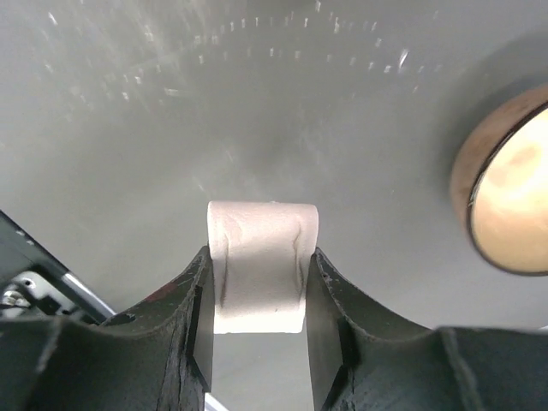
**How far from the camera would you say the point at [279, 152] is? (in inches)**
9.8 in

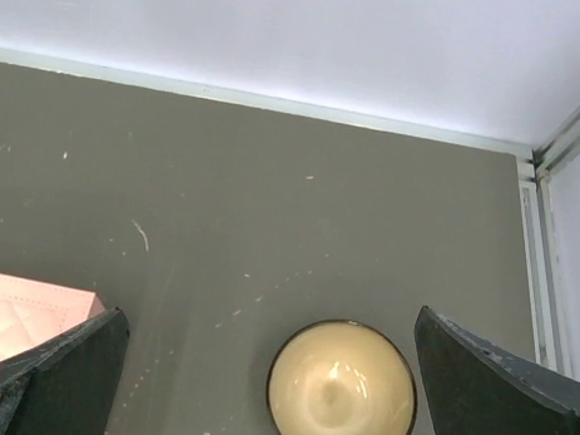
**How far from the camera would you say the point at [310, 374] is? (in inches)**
17.8 in

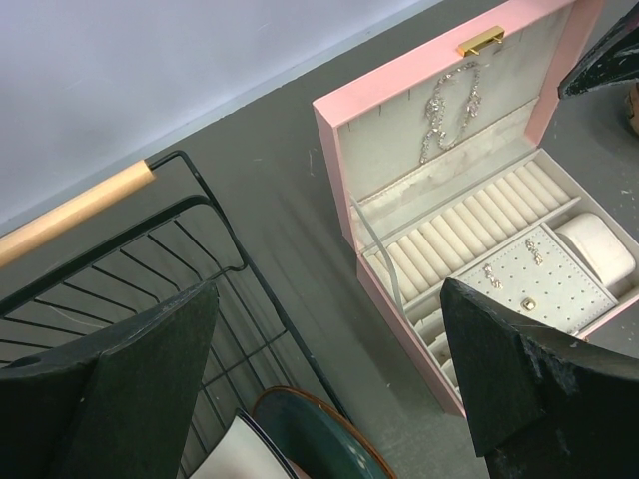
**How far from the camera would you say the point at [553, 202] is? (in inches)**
15.7 in

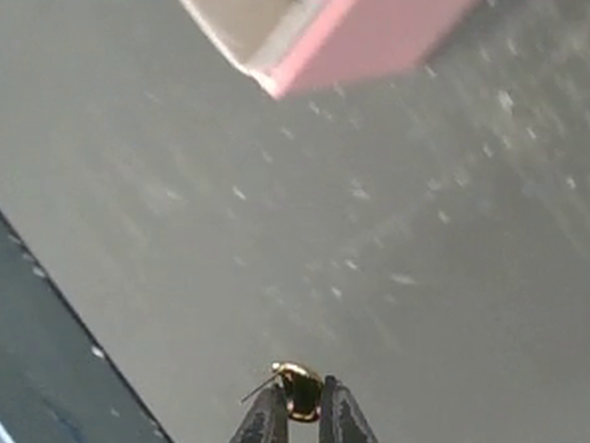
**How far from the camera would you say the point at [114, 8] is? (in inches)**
13.2 in

